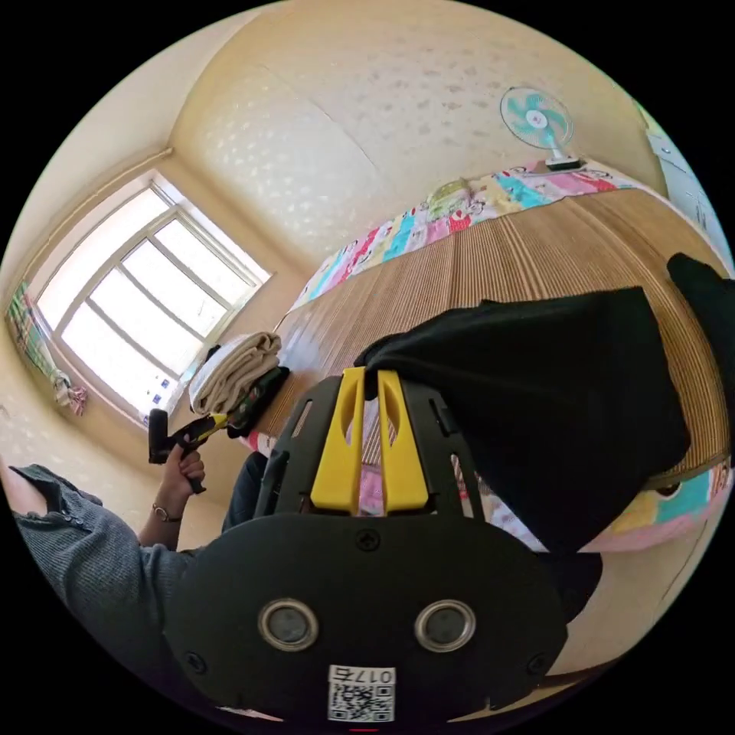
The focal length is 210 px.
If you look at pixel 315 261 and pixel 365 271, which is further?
pixel 315 261

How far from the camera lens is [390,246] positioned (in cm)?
124.2

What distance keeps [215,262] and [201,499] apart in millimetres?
2612

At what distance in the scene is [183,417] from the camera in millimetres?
1611

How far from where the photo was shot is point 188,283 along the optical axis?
5.813ft

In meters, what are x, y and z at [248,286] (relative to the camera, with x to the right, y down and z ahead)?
(-1.487, -1.068, 2.277)

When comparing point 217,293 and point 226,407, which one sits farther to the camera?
point 217,293

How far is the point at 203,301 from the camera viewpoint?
1901 mm

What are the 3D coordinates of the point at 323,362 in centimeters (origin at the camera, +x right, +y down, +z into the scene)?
(-18.0, -4.4, 82.8)

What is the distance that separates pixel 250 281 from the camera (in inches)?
88.74

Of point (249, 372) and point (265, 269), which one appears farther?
point (265, 269)

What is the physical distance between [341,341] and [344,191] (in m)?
1.690

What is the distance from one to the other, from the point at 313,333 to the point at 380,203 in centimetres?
143.9

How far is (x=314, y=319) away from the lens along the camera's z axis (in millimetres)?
1222

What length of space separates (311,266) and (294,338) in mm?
1617

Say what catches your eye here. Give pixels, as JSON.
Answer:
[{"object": "black pants", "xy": [551, 413]}]

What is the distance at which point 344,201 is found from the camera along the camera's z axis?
5.356 feet

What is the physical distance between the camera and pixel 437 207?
3.721 ft
